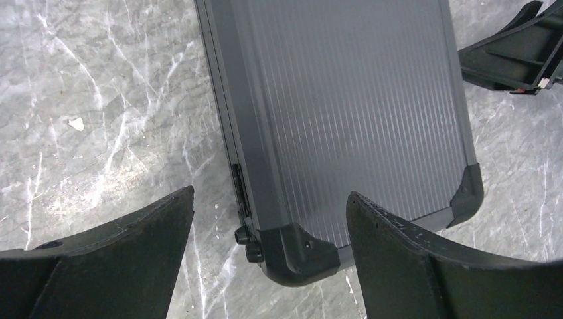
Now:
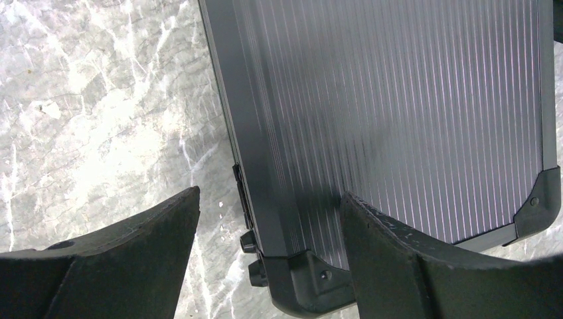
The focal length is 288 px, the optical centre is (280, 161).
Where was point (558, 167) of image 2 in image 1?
[477, 164]
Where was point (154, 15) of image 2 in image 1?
[166, 51]
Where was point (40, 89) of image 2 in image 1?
[69, 106]
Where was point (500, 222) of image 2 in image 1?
[441, 206]
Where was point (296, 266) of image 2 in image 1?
[286, 235]
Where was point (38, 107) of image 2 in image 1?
[66, 121]
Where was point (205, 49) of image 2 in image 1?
[206, 78]
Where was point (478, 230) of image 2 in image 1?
[425, 212]
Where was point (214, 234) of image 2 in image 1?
[210, 233]
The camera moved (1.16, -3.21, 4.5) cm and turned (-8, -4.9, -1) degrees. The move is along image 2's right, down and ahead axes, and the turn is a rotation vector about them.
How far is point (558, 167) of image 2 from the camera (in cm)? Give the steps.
Same point in image 1: (477, 164)
Lens distortion: small
Corrected for the turn = (477, 164) rotated by (8, 4.9, 1) degrees = (518, 126)
Disparity in y = 126 - 167 = -41 px
Pixels from centre = 126 - 161 = -35 px
Depth = (focal length × move down - pixels from centre × move ahead) / disparity = (288 × (-3.21) - (-35) × 4.5) / (-41) = (-924.48 - (-157.5)) / (-41) = -766.98 / (-41) = 18.7 cm
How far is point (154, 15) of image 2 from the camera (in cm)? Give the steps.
Same point in image 1: (166, 51)
Lens distortion: small
Corrected for the turn = (166, 51) rotated by (8, 4.9, 1) degrees = (190, 4)
Disparity in x = 190 - 154 = 36 px
Pixels from centre = 190 - 280 = -90 px
Depth = (focal length × move right - pixels from centre × move ahead) / disparity = (288 × 1.16 - (-90) × 4.5) / 36 = (334.08 - (-405)) / 36 = 739.08 / 36 = 20.5 cm
